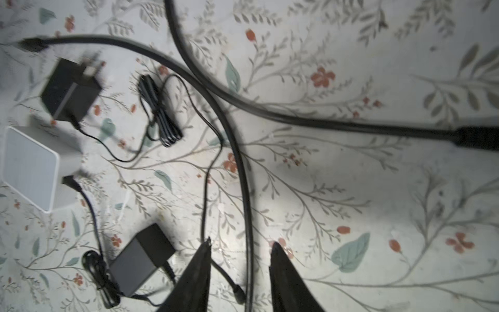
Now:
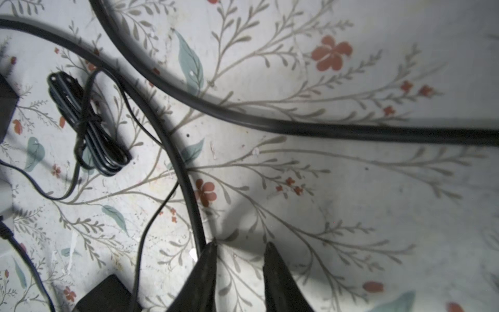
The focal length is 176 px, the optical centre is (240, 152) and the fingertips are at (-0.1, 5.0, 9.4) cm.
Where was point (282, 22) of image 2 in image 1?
[293, 56]
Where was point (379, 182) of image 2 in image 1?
[349, 158]
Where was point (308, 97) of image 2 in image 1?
[307, 102]
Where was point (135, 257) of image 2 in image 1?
[175, 210]
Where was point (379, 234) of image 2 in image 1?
[348, 193]
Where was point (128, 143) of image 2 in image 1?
[181, 125]
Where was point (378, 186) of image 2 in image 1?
[348, 161]
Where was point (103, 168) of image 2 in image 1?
[166, 140]
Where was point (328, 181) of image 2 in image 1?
[317, 157]
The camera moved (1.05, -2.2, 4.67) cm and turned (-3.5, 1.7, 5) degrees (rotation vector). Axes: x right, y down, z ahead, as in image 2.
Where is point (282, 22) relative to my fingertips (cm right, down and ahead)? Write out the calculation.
In image 1: (293, 56)
Lens distortion: small, but non-square pixels can throw off triangulation
Estimated depth ≈ 7.9 cm
Right of the camera ≈ 1.9 cm
Down from the camera ≈ -5.5 cm
Offset = (right, down, depth) − fingertips = (1.9, -5.5, 7.9) − (-0.1, 5.0, 9.4) = (2.0, -10.5, -1.5) cm
Is that point where the fingertips would close? no
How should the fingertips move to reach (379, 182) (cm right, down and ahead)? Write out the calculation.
In image 1: (349, 158)
Lens distortion: small
With the camera's turn undone = (349, 158) rotated by (3.5, -1.7, -5) degrees = (342, 138)
Parallax in y = 138 − 182 = -44 px
Pixels from centre = 138 − 152 = -14 px
Depth = (focal length × move down − pixels from centre × move ahead) ÷ parallax = (176 × (-2.2) − (-14) × 4.67) ÷ (-44) = (-387.2 − (-65.38)) ÷ (-44) = -321.82 ÷ (-44) = 7.3 cm
Right of the camera = (x − centre x) × depth ÷ focal length = (379 − 240) × 7.3 ÷ 176 = 5.8 cm
Down from the camera = (y − centre y) × depth ÷ focal length = (182 − 152) × 7.3 ÷ 176 = 1.2 cm
Offset = (right, down, depth) − fingertips = (5.8, 1.2, 7.3) − (-0.1, 5.0, 9.4) = (5.9, -3.8, -2.1) cm
Is that point where the fingertips would close? no
